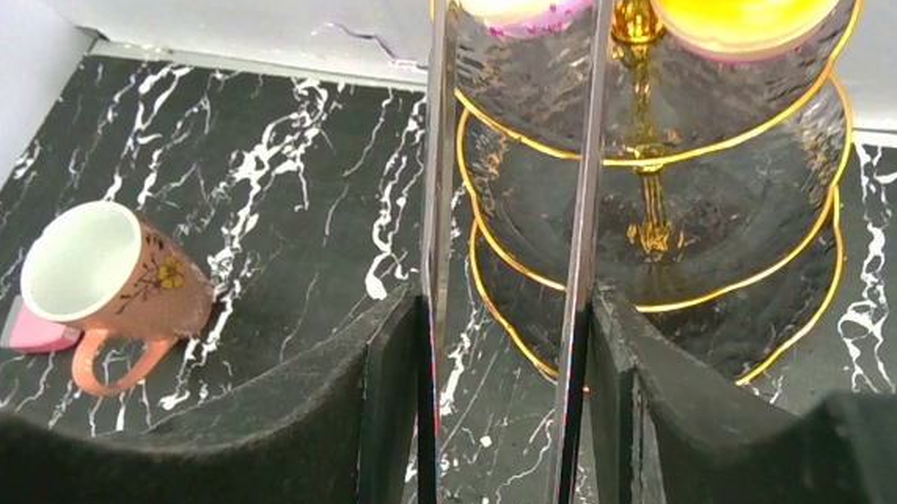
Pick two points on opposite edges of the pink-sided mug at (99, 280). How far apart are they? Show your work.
Real size ≈ 11.4 cm
Edge pixels: (51, 222), (163, 356)
Size in the image = √((163 - 51)² + (356 - 222)²) = 175 px
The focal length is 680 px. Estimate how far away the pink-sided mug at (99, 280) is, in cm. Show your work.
Depth = focal length · real size / size in the image = 680 · 11.4 / 175 = 44.3 cm
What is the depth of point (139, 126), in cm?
60.9
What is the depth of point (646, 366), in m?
0.09
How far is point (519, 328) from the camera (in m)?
0.46
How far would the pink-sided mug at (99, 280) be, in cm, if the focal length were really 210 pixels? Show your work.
Depth = focal length · real size / size in the image = 210 · 11.4 / 175 = 13.7 cm
